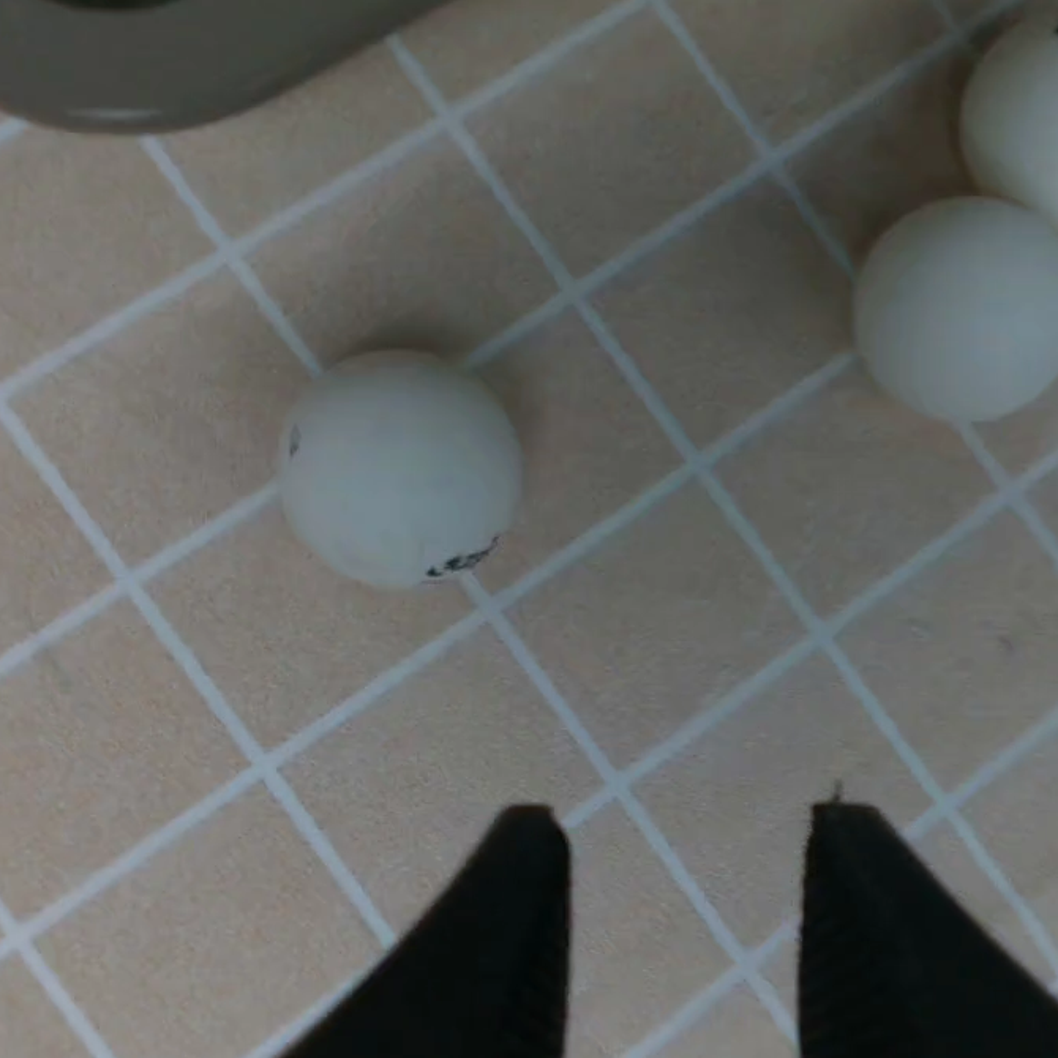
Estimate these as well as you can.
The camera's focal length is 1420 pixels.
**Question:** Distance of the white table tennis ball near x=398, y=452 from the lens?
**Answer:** It's 0.222 m away.

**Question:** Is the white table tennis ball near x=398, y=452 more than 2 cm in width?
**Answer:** Yes.

